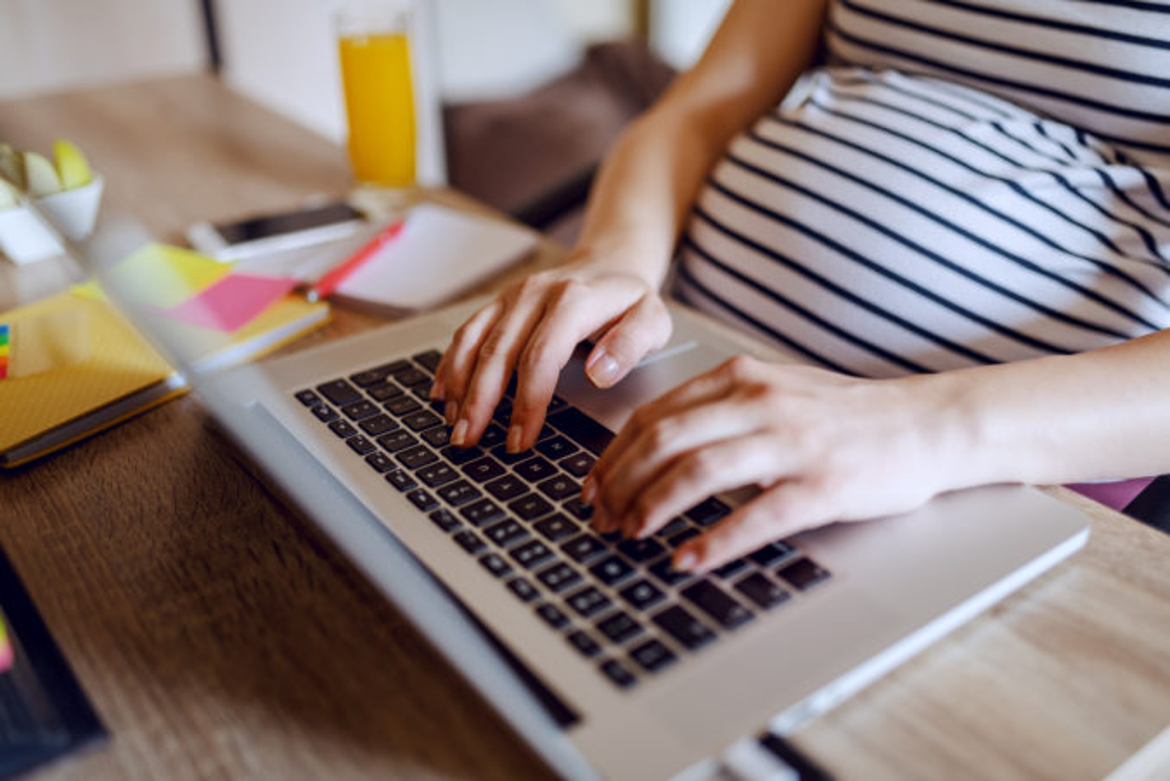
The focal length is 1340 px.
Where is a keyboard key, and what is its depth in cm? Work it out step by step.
Position in the image: (717, 605)
Endpoints: (687, 586), (748, 620)
Apparent size = sqrt((748 - 687)^2 + (620 - 586)^2) = 70 px
Real size: about 3.1 cm
Distance from the camera = focal length * real size / apparent size = 1340 * 3.1 / 70 = 59.3 cm
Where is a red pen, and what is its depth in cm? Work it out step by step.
Position in the image: (353, 262)
Endpoints: (308, 298), (404, 220)
Apparent size = sqrt((404 - 308)^2 + (298 - 220)^2) = 124 px
Real size: about 8.3 cm
Distance from the camera = focal length * real size / apparent size = 1340 * 8.3 / 124 = 89.7 cm
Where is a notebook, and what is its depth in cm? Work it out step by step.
Position in the image: (435, 262)
Endpoints: (334, 298), (532, 231)
Apparent size = sqrt((532 - 334)^2 + (298 - 231)^2) = 209 px
Real size: about 14.5 cm
Distance from the camera = focal length * real size / apparent size = 1340 * 14.5 / 209 = 93.0 cm
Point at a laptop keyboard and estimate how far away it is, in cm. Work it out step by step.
Position in the image: (554, 527)
Endpoints: (300, 392), (741, 626)
Apparent size = sqrt((741 - 300)^2 + (626 - 392)^2) = 499 px
Real size: about 23.8 cm
Distance from the camera = focal length * real size / apparent size = 1340 * 23.8 / 499 = 63.9 cm
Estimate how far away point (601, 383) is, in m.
0.720
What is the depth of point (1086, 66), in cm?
81.3
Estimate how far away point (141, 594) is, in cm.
63.7
